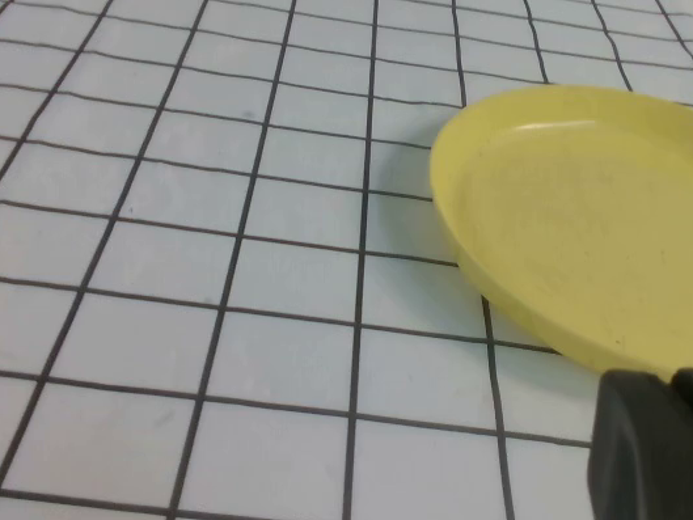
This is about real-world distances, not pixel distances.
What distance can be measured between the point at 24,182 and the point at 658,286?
25.5cm

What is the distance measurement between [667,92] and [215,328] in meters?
0.309

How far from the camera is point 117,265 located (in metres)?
0.290

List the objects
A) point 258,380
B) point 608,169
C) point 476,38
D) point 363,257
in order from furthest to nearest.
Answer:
point 476,38 > point 608,169 > point 363,257 > point 258,380

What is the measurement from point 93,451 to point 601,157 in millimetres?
269

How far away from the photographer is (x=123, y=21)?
0.422 metres

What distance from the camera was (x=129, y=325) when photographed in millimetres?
270

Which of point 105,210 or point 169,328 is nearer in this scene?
point 169,328

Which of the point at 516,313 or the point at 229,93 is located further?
the point at 229,93

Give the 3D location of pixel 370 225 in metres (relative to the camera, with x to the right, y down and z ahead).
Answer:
(0.010, -0.014, 0.326)

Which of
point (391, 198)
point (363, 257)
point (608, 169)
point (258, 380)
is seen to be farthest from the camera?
point (608, 169)

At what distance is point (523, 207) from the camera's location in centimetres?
34.5

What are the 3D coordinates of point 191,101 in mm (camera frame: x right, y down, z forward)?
(-72, -74, 376)

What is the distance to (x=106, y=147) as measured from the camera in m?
0.342

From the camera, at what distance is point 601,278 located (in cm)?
31.7

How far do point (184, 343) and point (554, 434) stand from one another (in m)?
0.126

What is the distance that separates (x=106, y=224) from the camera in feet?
1.003

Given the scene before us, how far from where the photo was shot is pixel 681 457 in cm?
8.2

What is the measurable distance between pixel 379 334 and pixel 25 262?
12.8 centimetres

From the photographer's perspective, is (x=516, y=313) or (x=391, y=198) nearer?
(x=516, y=313)

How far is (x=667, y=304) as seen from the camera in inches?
12.24

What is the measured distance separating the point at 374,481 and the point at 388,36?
0.954ft

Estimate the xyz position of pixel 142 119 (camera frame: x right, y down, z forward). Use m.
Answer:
(-0.091, -0.063, 0.360)
